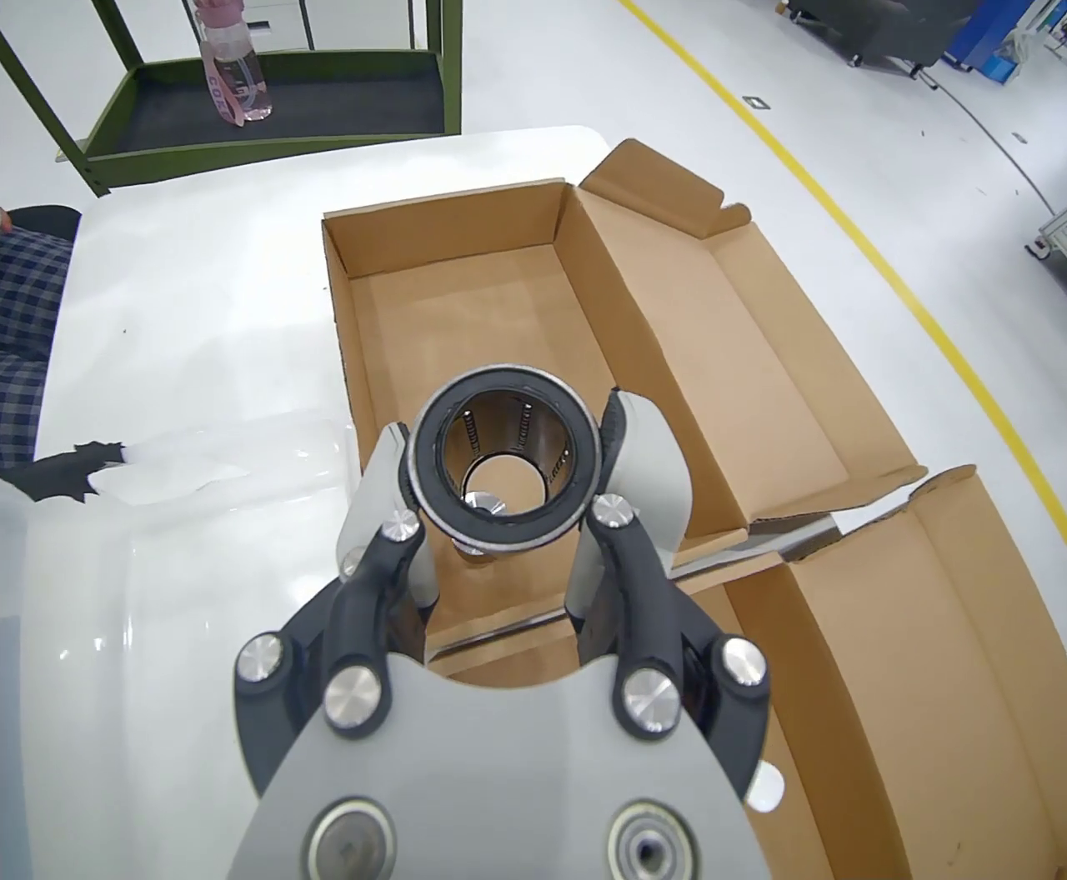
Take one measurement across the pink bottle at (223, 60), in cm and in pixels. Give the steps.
Physical size ~ 9.3 cm
Endpoints: (205, 66), (255, 52)
Size in pixels = sqrt((255 - 205)**2 + (66 - 52)**2) = 52 px
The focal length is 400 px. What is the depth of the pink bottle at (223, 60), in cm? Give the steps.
Distance from the camera = focal length * physical size / size in pixels = 400 * 9.3 / 52 = 71.5 cm
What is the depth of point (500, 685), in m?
0.24
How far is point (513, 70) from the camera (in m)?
1.68
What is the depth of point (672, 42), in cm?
195.5
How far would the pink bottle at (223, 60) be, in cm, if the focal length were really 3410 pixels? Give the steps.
Distance from the camera = focal length * physical size / size in pixels = 3410 * 9.3 / 52 = 609.9 cm
